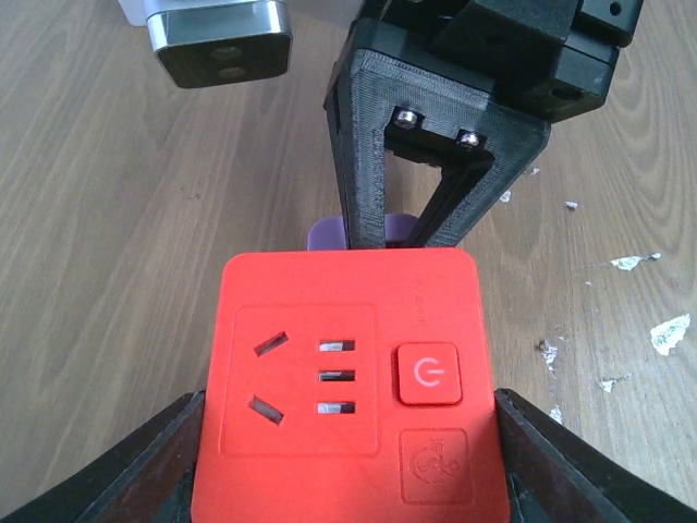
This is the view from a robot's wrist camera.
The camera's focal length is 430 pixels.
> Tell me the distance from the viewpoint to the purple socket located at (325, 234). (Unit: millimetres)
About 171 millimetres
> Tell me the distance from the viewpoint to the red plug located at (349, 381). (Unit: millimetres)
About 86 millimetres
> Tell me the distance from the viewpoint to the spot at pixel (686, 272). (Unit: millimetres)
About 188 millimetres
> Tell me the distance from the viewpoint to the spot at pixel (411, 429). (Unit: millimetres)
About 82 millimetres
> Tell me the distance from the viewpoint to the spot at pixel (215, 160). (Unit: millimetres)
About 237 millimetres
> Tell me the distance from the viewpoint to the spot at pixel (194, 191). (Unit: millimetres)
About 228 millimetres
